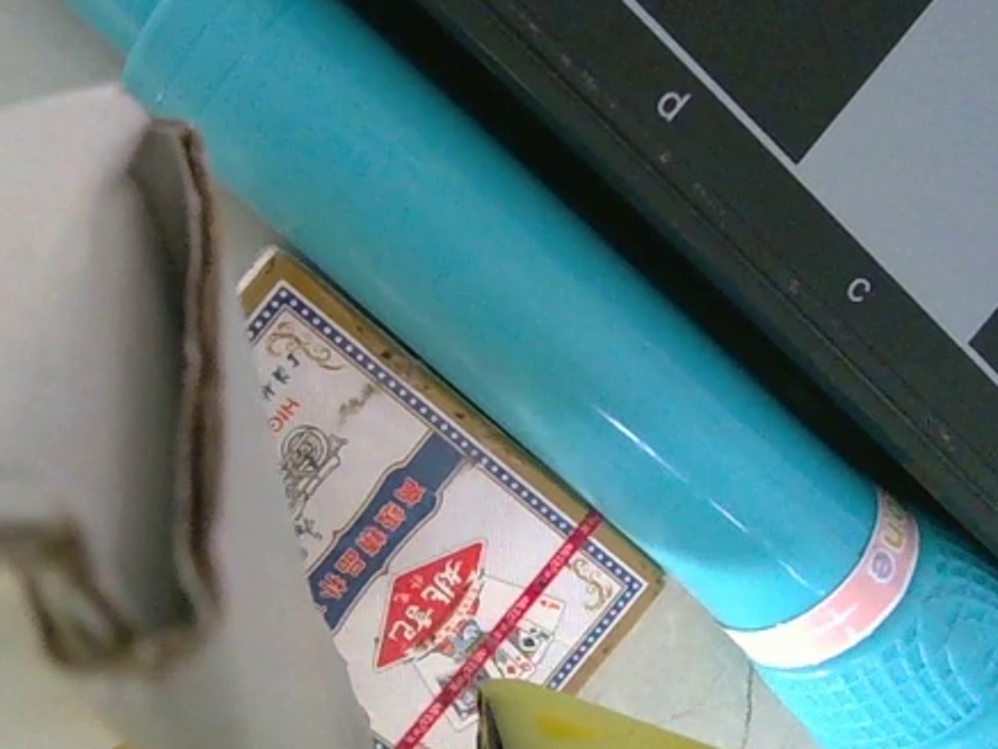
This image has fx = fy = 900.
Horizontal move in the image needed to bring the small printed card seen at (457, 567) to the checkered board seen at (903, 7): right.
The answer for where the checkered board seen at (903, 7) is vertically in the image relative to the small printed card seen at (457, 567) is up.
